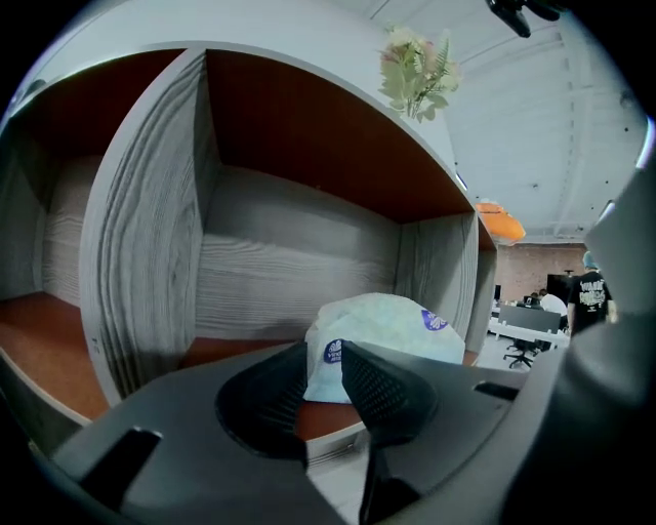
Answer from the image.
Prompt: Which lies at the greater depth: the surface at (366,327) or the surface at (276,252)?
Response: Looks like the surface at (276,252).

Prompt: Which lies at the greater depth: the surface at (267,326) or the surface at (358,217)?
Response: Looks like the surface at (358,217).

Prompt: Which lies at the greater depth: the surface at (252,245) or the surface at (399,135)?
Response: Looks like the surface at (252,245).

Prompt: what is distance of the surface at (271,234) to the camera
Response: Maybe 17.5 cm.

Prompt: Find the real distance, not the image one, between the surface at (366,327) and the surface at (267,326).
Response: Estimated: 12.4 cm.

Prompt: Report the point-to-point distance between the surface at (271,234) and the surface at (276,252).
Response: It's about 2.3 cm.

